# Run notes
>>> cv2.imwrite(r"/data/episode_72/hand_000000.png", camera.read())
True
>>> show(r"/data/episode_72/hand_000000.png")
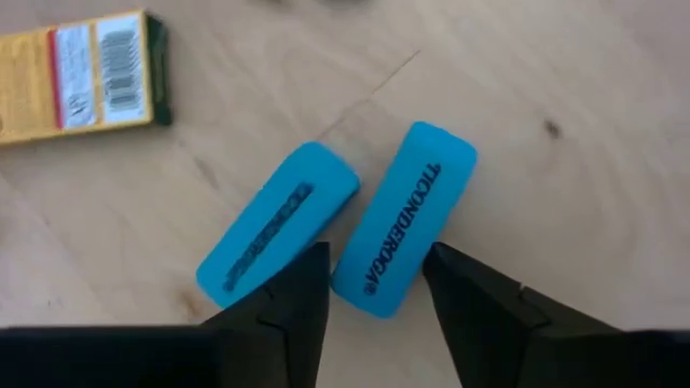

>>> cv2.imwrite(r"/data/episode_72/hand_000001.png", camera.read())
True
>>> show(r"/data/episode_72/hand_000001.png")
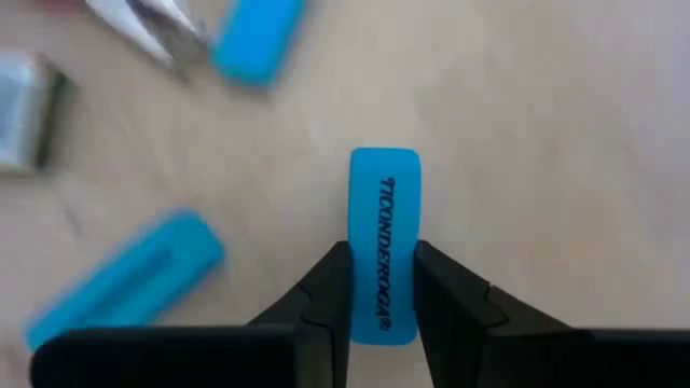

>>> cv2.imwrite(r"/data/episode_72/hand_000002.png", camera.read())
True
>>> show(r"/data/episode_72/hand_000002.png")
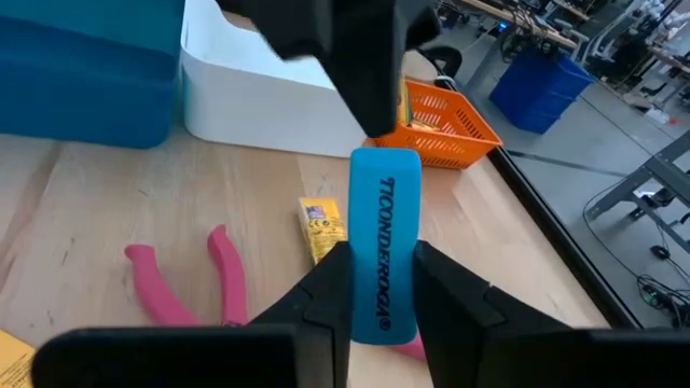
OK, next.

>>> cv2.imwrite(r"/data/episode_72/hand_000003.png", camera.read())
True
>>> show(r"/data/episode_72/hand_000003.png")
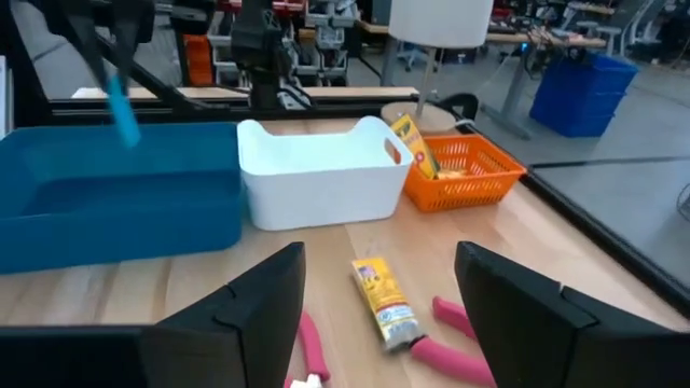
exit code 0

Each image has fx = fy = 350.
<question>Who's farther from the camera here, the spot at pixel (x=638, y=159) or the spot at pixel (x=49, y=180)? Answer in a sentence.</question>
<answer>Of the two, the spot at pixel (x=638, y=159) and the spot at pixel (x=49, y=180), the farther is the spot at pixel (x=638, y=159).</answer>
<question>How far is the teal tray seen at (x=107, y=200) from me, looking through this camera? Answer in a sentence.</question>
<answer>Judging by eye, the teal tray seen at (x=107, y=200) is 413 mm from the camera.</answer>
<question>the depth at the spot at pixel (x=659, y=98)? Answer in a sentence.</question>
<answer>Judging by eye, the spot at pixel (x=659, y=98) is 4087 mm from the camera.</answer>
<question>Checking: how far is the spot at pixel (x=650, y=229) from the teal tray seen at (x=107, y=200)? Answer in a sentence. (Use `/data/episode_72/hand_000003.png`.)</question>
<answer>Going straight from the spot at pixel (x=650, y=229) to the teal tray seen at (x=107, y=200) covers 2560 mm.</answer>
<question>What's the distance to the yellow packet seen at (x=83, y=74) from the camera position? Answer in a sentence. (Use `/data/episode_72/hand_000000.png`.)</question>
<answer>The yellow packet seen at (x=83, y=74) has a depth from the camera of 92 mm.</answer>
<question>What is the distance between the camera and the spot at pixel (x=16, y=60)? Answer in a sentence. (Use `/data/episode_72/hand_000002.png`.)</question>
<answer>From where the picture was taken, the spot at pixel (x=16, y=60) is about 211 mm away.</answer>
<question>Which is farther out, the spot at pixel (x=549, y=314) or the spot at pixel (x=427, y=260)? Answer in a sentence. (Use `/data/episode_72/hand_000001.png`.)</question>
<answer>Out of the spot at pixel (x=549, y=314) and the spot at pixel (x=427, y=260), the one further from the camera is the spot at pixel (x=549, y=314).</answer>
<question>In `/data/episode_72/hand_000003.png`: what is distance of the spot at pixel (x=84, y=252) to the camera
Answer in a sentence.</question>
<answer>The spot at pixel (x=84, y=252) appears at a camera distance of 319 mm.</answer>
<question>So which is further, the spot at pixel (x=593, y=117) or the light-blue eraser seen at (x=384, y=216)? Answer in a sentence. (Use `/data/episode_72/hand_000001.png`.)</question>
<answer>Between the spot at pixel (x=593, y=117) and the light-blue eraser seen at (x=384, y=216), the greater distance from the camera belongs to the spot at pixel (x=593, y=117).</answer>
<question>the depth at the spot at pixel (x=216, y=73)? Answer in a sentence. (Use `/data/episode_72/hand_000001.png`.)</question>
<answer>Looking through the camera, the spot at pixel (x=216, y=73) is about 135 mm away.</answer>
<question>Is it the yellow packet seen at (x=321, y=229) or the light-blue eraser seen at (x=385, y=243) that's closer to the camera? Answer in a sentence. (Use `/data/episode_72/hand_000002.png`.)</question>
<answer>When the yellow packet seen at (x=321, y=229) and the light-blue eraser seen at (x=385, y=243) are compared by distance to the camera, the closer is the light-blue eraser.</answer>
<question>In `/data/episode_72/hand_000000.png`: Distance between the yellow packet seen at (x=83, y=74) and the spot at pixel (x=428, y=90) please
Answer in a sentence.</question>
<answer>The distance separating the yellow packet seen at (x=83, y=74) and the spot at pixel (x=428, y=90) is roughly 92 mm.</answer>
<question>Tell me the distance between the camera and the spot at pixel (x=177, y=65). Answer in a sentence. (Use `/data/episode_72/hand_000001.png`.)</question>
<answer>The distance from the camera to the spot at pixel (x=177, y=65) is 133 mm.</answer>
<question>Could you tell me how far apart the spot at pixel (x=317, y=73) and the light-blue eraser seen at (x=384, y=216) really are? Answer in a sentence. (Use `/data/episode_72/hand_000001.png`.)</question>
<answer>The straight-line distance between the spot at pixel (x=317, y=73) and the light-blue eraser seen at (x=384, y=216) is 70 mm.</answer>
